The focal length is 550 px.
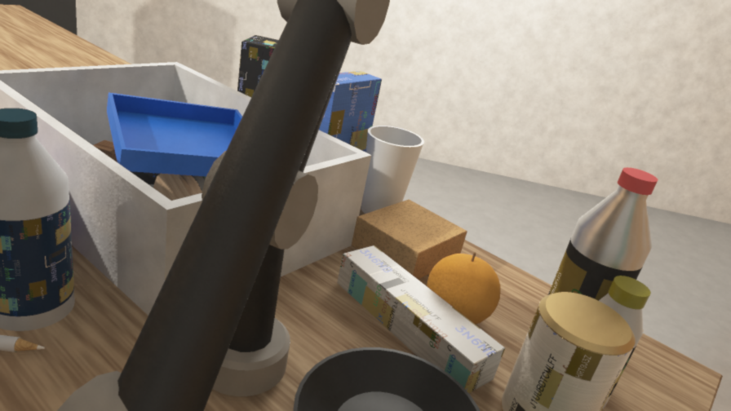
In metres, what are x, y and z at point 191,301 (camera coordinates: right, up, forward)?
(-0.084, -0.046, 0.268)

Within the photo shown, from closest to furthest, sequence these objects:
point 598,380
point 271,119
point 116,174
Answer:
1. point 271,119
2. point 598,380
3. point 116,174

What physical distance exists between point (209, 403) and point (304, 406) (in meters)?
0.075

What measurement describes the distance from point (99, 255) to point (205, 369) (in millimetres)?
330

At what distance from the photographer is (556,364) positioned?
1.368 feet

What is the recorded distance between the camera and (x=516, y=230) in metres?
2.470

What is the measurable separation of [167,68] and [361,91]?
303mm

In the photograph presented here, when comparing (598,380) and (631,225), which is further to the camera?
(631,225)

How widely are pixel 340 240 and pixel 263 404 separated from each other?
0.834ft

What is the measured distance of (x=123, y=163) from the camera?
1.736 feet

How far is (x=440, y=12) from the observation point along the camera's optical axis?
273.9cm

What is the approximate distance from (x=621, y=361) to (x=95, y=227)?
47.1 centimetres

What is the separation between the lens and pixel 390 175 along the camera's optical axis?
0.723 meters

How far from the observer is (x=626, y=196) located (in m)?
0.491

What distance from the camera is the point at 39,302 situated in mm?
453

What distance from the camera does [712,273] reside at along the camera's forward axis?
8.044 feet

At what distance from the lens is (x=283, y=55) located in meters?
0.341

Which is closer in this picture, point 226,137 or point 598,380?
point 598,380

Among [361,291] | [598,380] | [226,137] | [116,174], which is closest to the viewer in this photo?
[598,380]

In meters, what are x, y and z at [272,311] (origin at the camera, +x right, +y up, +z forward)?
(-0.072, -0.082, 0.433)

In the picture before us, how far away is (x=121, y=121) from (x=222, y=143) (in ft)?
0.370

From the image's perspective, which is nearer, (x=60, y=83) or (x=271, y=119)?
(x=271, y=119)

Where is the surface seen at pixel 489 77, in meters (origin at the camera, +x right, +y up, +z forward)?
(0.639, 0.656, 2.850)
